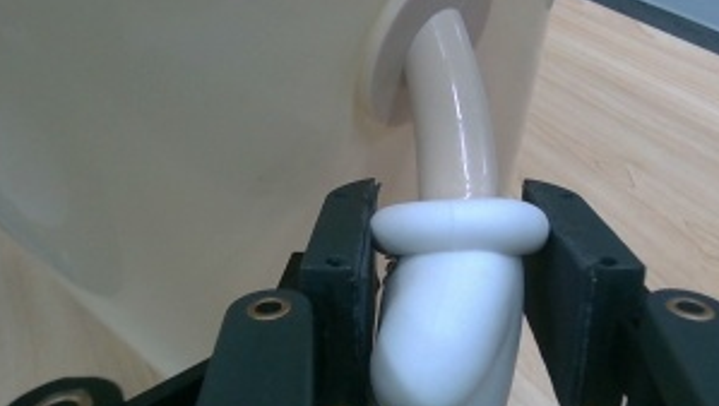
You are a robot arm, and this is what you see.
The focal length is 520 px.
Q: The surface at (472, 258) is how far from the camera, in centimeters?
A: 8.2 centimeters.
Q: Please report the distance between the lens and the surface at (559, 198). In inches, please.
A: 3.7 inches.
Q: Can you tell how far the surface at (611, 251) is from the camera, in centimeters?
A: 7.4 centimeters.
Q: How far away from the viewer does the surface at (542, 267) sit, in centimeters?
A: 8.7 centimeters.
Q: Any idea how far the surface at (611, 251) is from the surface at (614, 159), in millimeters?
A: 306 millimeters.
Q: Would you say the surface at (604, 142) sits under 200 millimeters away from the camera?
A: No.
